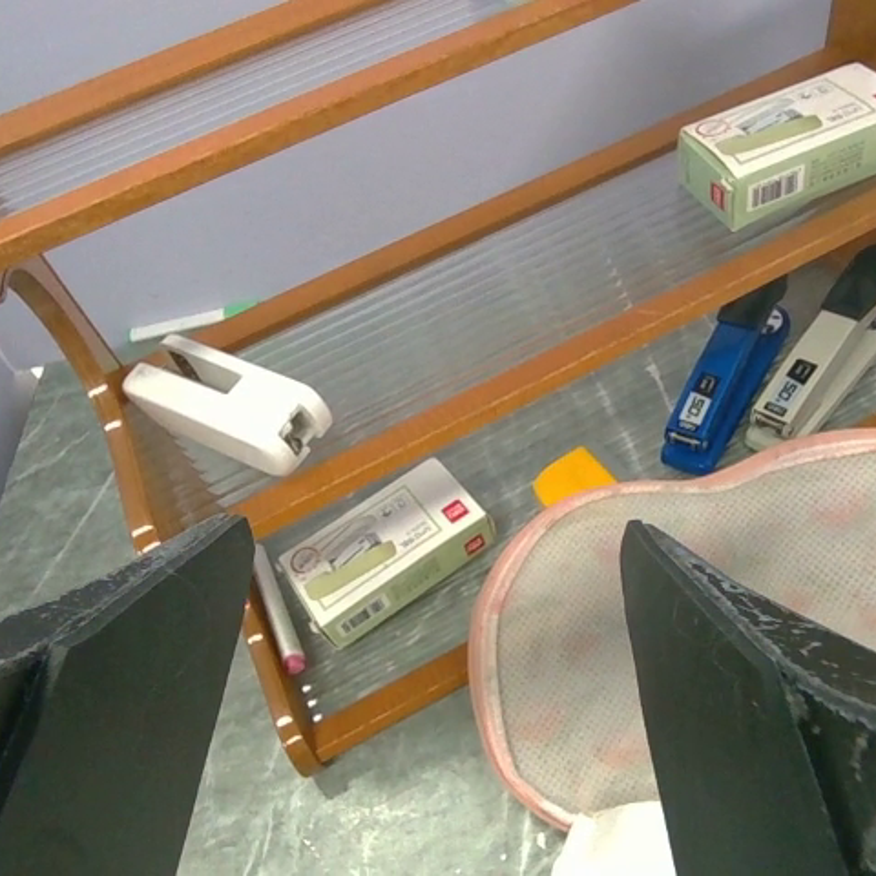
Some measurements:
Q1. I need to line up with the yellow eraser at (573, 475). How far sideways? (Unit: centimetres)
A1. Right by 6.8 centimetres.

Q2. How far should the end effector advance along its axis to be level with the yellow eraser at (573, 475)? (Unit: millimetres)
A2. Around 203 millimetres.

